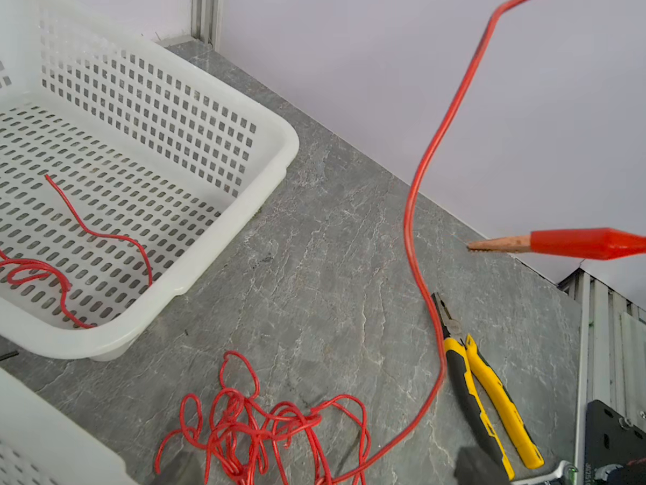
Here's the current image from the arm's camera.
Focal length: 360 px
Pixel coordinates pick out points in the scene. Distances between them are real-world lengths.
What's the straight distance from the point at column 262, row 362 over to the point at column 605, row 184? 48.8 cm
Let me know the depth of the point at column 605, row 184. 48.3 cm
Work out how far the point at column 461, row 293 is from the camera's viewpoint. 43.5 cm
Which one is more distant from the lens: the point at column 367, row 433 or the point at column 105, row 397? the point at column 367, row 433
What depth would a depth sensor at the camera report for the point at column 418, row 239? 47.3 cm
What's the range from the camera to the point at column 262, row 362? 30.6 cm
The point at column 222, row 454 to the point at column 461, row 293, how far? 31.3 cm
Depth estimate for the point at column 222, row 454, please. 25.1 cm
